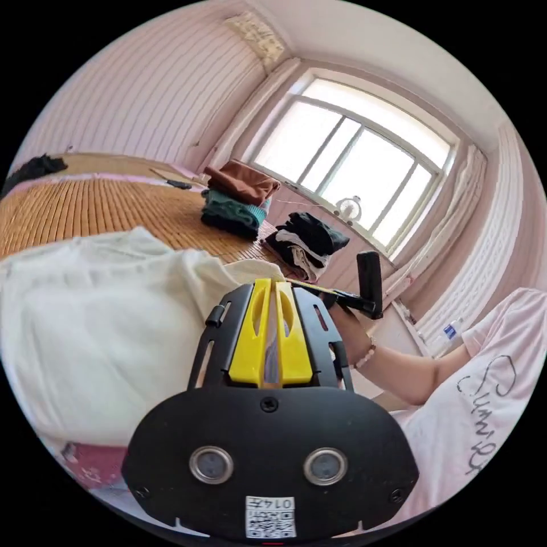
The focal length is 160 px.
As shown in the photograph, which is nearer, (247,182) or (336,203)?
(247,182)

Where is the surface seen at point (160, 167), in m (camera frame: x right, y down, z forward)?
(-1.057, -1.038, 1.048)

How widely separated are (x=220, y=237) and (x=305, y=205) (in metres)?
1.478

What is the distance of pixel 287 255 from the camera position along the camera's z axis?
0.711 metres

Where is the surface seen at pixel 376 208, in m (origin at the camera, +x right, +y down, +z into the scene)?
(1.240, -0.857, 1.596)

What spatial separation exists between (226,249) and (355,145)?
2202 millimetres

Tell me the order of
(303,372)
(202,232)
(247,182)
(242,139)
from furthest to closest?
1. (242,139)
2. (247,182)
3. (202,232)
4. (303,372)

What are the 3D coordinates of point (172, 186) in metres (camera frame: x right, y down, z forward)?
(-0.658, -0.601, 0.807)

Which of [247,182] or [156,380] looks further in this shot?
[247,182]

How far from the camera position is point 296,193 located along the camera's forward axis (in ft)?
5.725

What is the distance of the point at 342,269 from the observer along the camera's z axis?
5.752 feet

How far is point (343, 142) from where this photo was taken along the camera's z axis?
4.860 ft

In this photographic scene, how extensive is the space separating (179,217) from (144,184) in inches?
17.41

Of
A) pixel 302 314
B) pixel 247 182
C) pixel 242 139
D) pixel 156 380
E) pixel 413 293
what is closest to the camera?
pixel 302 314

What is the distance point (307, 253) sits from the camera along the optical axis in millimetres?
711

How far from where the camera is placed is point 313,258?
71.8 cm

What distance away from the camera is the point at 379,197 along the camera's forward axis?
1547 mm

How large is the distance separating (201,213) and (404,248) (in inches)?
77.14

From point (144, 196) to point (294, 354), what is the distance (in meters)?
0.825

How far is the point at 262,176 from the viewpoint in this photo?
0.694 meters

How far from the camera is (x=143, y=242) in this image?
29.4cm

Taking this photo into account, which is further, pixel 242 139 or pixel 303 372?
pixel 242 139

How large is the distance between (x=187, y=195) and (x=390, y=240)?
2.138 metres
